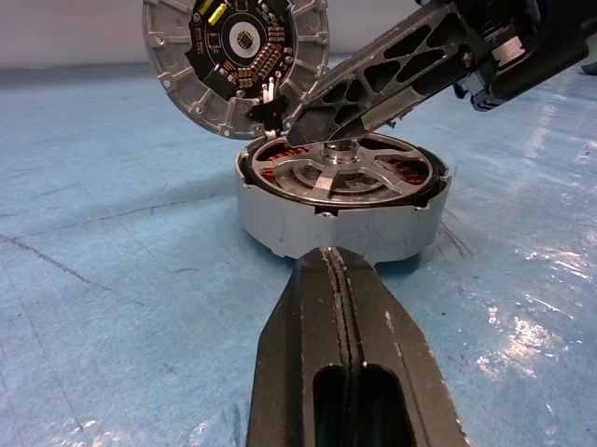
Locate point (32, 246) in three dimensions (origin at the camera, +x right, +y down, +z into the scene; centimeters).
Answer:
(-11.6, 0.9, 16.0)

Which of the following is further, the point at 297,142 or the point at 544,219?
the point at 544,219

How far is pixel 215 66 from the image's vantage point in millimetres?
176

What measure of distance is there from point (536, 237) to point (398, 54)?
12.9cm

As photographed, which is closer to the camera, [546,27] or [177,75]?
[546,27]

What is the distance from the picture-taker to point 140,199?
0.655ft

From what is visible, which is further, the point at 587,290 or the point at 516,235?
the point at 516,235

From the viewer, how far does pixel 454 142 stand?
12.31 inches

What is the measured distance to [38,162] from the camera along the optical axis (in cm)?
23.3

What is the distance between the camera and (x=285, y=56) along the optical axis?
19.1 cm

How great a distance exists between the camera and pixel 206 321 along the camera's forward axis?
0.132 meters

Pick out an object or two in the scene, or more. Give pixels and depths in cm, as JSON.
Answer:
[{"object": "lid", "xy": [234, 58], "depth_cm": 18.0}, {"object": "motor housing", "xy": [344, 209], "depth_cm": 13.7}, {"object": "spoked rotor", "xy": [340, 173], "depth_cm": 16.5}]

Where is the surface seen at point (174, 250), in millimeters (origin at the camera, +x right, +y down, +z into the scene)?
(-54, 11, 164)

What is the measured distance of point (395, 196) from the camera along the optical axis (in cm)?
14.6

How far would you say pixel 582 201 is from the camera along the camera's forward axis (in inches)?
9.06

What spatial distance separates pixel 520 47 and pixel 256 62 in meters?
0.116

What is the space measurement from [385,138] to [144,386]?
0.516 ft
